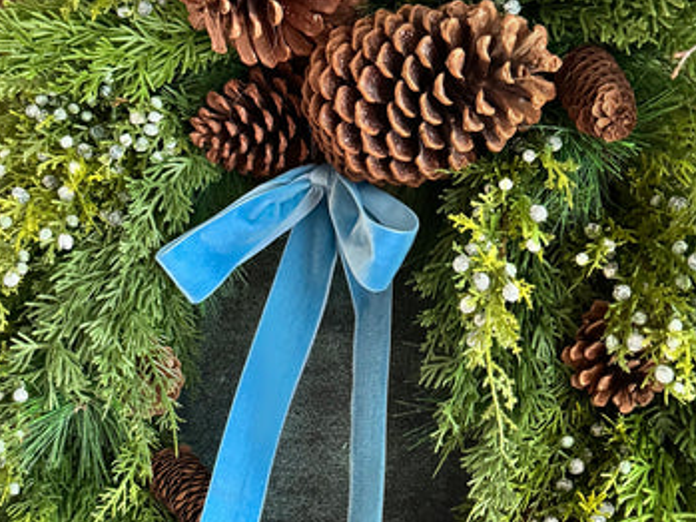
Looking through the camera, the white berry cluster at (56, 184) is about 66.4 centimeters away.
Taking depth into account, the pinecone cluster at (373, 60) and the white berry cluster at (56, 184) are 20.0 centimeters apart.
The pinecone cluster at (373, 60) sits 57.6 centimeters from the camera.
The depth of the large brown pinecone at (425, 90) is 57.3 centimeters.
Looking through the camera, pixel (128, 24) is about 65.4 centimeters away.
